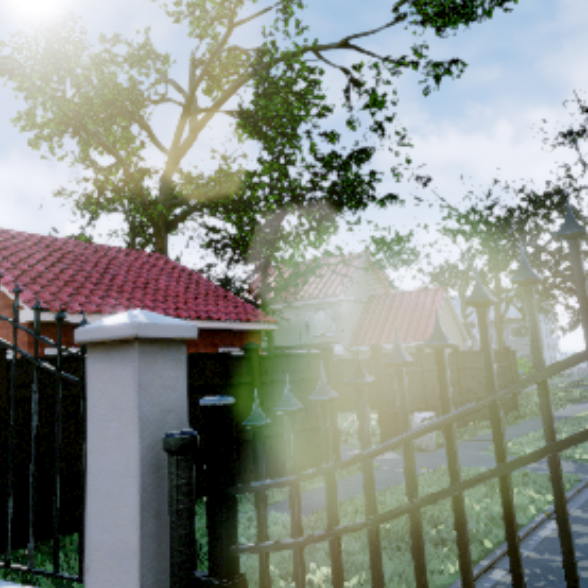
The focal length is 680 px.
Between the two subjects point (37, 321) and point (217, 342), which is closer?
point (37, 321)

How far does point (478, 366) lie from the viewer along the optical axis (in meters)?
25.3

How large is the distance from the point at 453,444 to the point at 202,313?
19464 mm

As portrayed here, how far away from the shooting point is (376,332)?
1679 inches

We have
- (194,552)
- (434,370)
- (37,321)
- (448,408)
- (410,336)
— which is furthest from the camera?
(410,336)

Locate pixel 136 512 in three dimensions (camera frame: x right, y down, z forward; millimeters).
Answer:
(-710, 944, 3127)

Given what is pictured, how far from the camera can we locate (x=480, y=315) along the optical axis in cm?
248

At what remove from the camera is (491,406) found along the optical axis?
245 cm

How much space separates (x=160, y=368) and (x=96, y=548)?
2.78ft

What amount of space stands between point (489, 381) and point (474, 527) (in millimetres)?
7783

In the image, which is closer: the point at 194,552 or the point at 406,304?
the point at 194,552

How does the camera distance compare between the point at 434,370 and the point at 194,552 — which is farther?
the point at 434,370

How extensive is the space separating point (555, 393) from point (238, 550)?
40.6 meters

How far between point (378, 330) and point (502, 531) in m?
33.4

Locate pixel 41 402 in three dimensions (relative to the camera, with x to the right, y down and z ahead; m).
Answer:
(-3.48, 1.43, 9.34)

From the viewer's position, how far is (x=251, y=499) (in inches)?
470

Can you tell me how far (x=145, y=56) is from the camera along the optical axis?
44.3 m

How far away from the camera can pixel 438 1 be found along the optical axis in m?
31.9

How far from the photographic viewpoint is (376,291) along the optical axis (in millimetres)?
47312

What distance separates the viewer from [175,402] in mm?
3384

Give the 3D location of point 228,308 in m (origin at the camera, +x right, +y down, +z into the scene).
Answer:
(-2.36, 0.38, 23.68)

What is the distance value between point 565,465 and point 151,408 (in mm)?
13840

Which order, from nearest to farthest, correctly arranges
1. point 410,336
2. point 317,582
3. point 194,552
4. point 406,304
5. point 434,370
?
1. point 194,552
2. point 317,582
3. point 434,370
4. point 410,336
5. point 406,304
